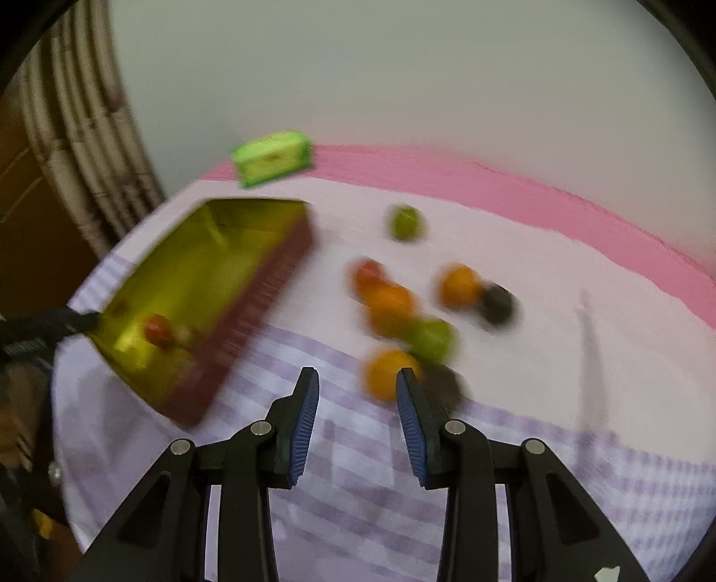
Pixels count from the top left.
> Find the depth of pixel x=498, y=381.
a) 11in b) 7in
b) 7in
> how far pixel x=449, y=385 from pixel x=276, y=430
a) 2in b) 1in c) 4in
c) 4in
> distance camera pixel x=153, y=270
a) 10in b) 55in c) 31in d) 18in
a) 10in
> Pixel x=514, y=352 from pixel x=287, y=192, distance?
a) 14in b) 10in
a) 14in
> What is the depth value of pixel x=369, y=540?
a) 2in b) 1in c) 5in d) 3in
c) 5in
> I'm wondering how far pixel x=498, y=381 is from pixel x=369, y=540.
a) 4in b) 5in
b) 5in
